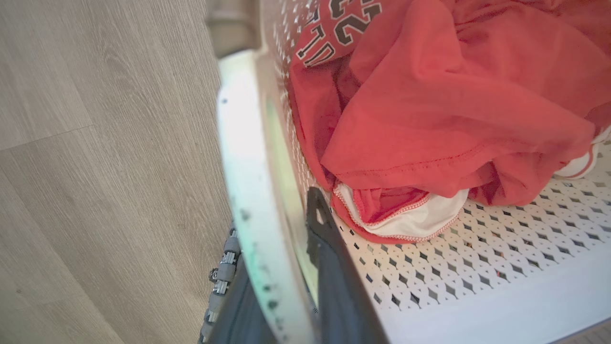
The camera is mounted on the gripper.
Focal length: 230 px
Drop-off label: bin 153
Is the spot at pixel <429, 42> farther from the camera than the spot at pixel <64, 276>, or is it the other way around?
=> The spot at pixel <64, 276>.
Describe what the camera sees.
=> A pale plastic basket with small diamond-shaped holes holds some red clothing with white parts and printed lettering. The basket's rim runs close to the camera, with dark gripper parts near the bottom. A greyish wood-look floor is visible on the left.
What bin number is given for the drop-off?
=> Bin 153
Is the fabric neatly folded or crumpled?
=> The fabric is crumpled in a loose heap.
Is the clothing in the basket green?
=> No, the clothing in the basket is red with some white parts.
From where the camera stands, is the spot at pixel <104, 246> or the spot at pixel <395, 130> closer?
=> The spot at pixel <395, 130>.
